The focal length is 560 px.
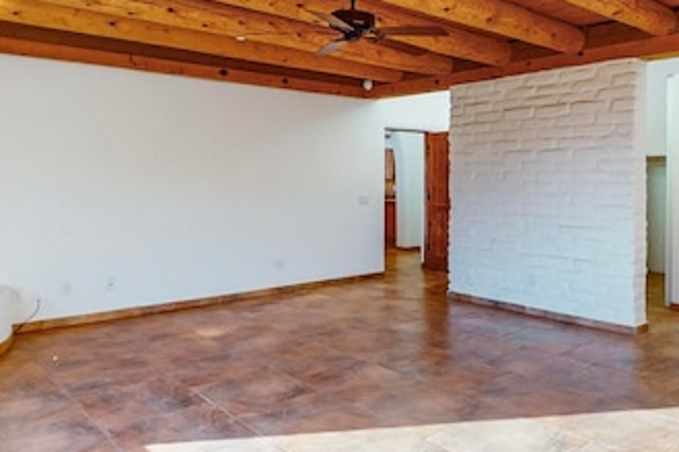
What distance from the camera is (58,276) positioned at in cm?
490

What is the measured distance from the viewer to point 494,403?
3.69 m

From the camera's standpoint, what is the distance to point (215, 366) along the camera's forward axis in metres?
4.13

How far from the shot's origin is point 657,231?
8.35 metres

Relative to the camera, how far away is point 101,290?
522 cm

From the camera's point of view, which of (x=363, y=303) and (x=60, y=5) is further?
(x=363, y=303)

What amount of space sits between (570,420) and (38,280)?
420 centimetres

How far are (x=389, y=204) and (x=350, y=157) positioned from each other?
11.7ft

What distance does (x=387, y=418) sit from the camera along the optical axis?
3373 mm

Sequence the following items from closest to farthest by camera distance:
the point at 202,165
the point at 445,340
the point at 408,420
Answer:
the point at 408,420, the point at 445,340, the point at 202,165

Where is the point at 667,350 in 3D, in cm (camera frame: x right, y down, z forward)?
(256, 97, 500)

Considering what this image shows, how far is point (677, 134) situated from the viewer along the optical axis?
246 inches

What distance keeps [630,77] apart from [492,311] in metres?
2.58

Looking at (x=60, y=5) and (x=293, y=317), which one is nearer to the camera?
(x=60, y=5)

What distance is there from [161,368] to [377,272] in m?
4.42

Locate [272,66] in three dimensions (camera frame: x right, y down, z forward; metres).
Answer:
(-0.80, -1.86, 6.38)

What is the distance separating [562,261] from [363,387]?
9.60 ft

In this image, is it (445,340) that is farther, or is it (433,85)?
(433,85)

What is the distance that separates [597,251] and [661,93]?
254 cm

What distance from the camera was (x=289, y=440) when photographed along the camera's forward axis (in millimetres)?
3022

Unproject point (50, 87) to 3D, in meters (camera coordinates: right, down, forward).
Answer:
(-2.63, -1.26, 4.75)

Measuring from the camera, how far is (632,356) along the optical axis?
15.7ft

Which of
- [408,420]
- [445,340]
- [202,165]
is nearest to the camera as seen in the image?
[408,420]
